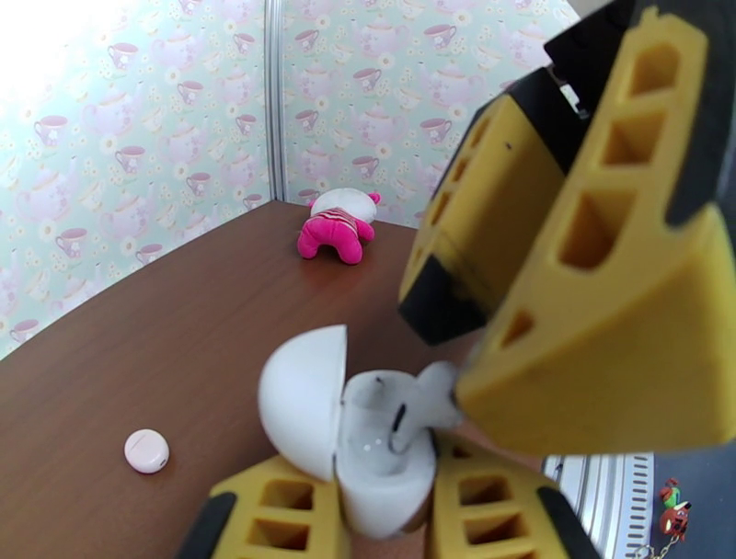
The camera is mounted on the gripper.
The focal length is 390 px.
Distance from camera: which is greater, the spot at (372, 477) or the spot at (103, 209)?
the spot at (103, 209)
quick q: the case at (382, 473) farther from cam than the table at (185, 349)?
nope
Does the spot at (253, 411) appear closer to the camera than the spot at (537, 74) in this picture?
nope
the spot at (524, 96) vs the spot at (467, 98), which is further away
the spot at (467, 98)
